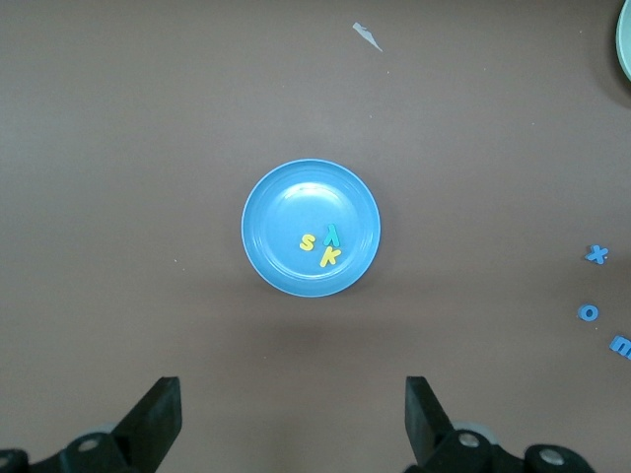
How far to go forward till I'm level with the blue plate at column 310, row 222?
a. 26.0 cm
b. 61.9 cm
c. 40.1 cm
c. 40.1 cm
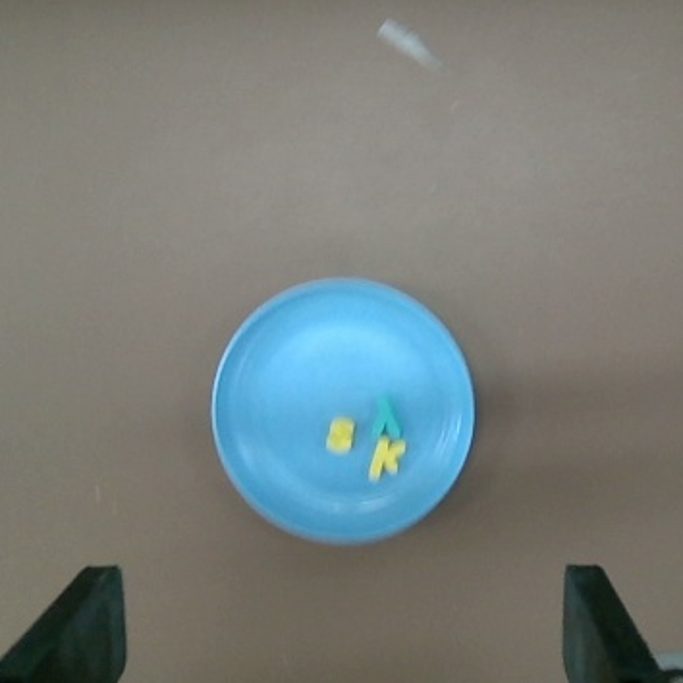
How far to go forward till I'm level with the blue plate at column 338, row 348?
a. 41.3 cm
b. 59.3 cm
a. 41.3 cm
